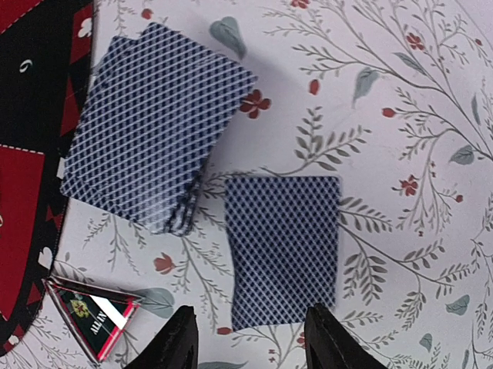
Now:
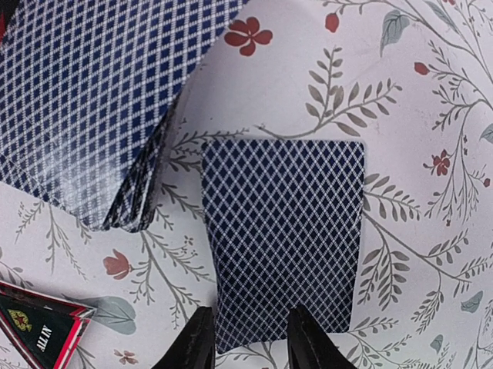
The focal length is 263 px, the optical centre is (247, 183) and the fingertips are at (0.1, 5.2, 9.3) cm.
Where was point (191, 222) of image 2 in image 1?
[217, 233]
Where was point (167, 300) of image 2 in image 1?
[199, 290]
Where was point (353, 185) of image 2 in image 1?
[331, 208]
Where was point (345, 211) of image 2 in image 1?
[326, 226]
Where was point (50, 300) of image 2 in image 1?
[106, 292]
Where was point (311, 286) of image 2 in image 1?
[303, 282]
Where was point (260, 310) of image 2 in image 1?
[264, 299]
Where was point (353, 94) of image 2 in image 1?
[331, 140]
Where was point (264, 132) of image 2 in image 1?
[266, 171]
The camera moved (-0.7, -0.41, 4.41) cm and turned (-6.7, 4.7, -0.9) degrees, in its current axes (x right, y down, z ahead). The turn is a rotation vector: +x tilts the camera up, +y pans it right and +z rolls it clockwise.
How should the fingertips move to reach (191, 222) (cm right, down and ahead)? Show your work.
In image 1: (217, 233)
Lens distortion: small
Without the rotation = (217, 233) rotated by (6.7, -4.7, 0.9) degrees = (195, 201)
Parallax in y = 201 - 222 = -21 px
Pixels from centre = 201 - 183 = 18 px
Depth = (focal length × move down - pixels from centre × move ahead) / parallax = (263 × (-0.41) - 18 × 4.41) / (-21) = (-107.83 - 79.38) / (-21) = -187.21 / (-21) = 8.9 cm
Right of the camera = (x - centre x) × depth / focal length = (191 - 247) × 8.9 / 263 = -1.9 cm
Down from the camera = (y - centre y) × depth / focal length = (222 - 183) × 8.9 / 263 = 1.3 cm
From the fingertips = (right, down, depth) - fingertips = (-1.9, 1.3, 8.9) - (0.1, 5.2, 9.3) = (-2.0, -3.9, -0.4) cm
Between the fingers? no
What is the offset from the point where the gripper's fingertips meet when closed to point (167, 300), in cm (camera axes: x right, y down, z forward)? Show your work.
In image 1: (199, 290)
Lens distortion: significant, but it mostly cancels in the depth
Without the rotation = (199, 290) rotated by (6.7, -4.7, 0.9) degrees = (177, 256)
Parallax in y = 256 - 300 = -44 px
Pixels from centre = 256 - 183 = 73 px
Depth = (focal length × move down - pixels from centre × move ahead) / parallax = (263 × (-0.41) - 73 × 4.41) / (-44) = (-107.83 - 321.93) / (-44) = -429.76 / (-44) = 9.8 cm
Right of the camera ≈ -3.3 cm
Down from the camera ≈ 4.8 cm
From the fingertips = (right, down, depth) - fingertips = (-3.3, 4.8, 9.8) - (0.1, 5.2, 9.3) = (-3.4, -0.4, 0.5) cm
Between the fingers? maybe
